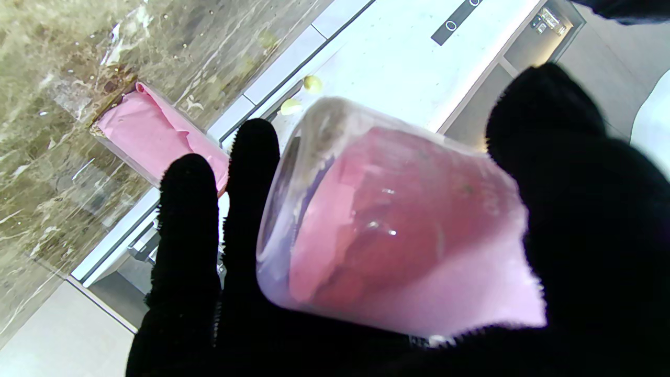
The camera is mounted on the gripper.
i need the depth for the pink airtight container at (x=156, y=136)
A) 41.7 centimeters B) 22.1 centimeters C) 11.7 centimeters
B)
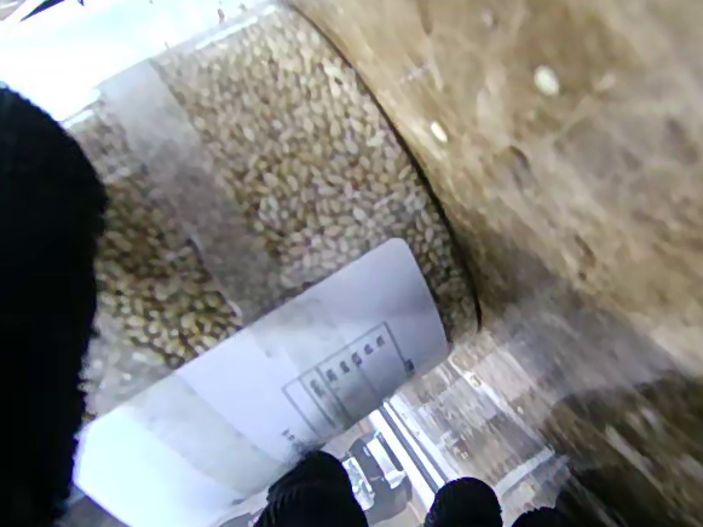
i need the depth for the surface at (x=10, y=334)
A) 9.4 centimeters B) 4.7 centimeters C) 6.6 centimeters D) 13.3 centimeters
C)
